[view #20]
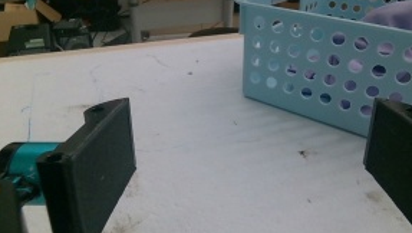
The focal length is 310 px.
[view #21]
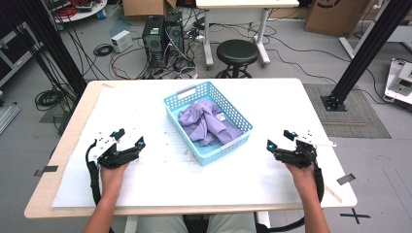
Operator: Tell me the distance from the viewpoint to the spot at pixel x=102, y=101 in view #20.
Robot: 0.274 m.
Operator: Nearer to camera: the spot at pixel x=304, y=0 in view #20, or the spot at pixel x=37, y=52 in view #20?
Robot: The spot at pixel x=304, y=0 in view #20.
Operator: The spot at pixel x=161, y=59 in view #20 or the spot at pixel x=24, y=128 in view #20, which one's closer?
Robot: The spot at pixel x=24, y=128 in view #20.
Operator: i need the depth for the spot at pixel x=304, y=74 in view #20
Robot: 0.234 m.
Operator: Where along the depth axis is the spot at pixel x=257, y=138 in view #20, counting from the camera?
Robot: 0.228 m.
